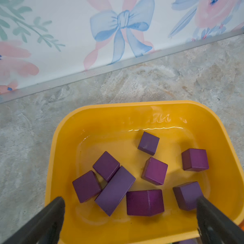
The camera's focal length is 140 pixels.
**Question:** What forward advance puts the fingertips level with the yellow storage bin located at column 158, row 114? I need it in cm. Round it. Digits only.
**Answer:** 15

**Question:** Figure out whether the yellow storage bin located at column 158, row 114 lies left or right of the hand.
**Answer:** right

